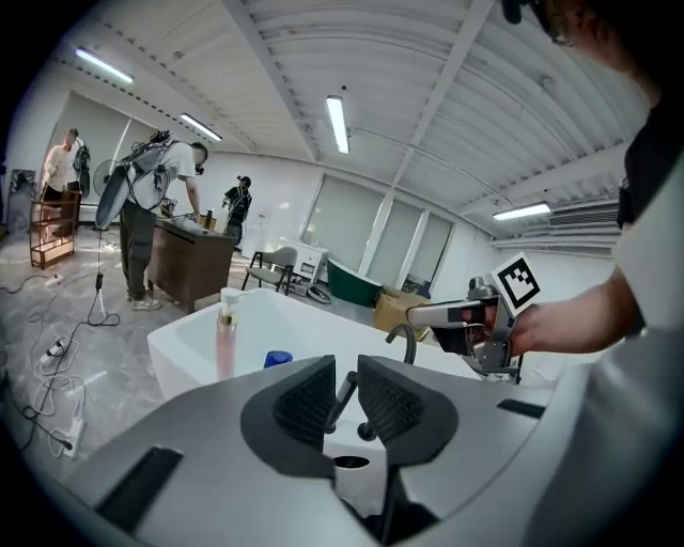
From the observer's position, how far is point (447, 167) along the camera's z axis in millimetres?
2220

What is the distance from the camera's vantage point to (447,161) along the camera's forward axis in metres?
1.899

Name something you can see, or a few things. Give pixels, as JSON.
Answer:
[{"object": "round knob", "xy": [364, 432]}, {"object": "slim dark handle", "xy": [344, 387]}]

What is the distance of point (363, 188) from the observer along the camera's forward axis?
371.1cm

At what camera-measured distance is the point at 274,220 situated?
385.8 centimetres

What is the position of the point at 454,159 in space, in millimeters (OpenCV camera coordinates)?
(1745, -1845, 1960)

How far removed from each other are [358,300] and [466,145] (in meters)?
3.278

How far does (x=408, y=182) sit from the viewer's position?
328.5 centimetres

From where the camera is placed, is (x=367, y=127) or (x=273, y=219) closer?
(x=367, y=127)

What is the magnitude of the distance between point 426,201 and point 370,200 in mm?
1411

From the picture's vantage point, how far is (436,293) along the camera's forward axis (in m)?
3.723

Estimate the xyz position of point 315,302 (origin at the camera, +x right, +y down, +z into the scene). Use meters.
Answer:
(-0.504, 0.480, 2.701)

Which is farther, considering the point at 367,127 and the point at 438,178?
the point at 438,178

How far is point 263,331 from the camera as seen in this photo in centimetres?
85.3

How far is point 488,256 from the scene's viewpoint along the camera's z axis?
3.459m

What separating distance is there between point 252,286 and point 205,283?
3.992ft

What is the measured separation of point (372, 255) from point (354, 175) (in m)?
2.042

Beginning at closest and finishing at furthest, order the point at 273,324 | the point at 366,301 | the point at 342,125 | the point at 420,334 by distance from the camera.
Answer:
the point at 273,324 < the point at 342,125 < the point at 420,334 < the point at 366,301
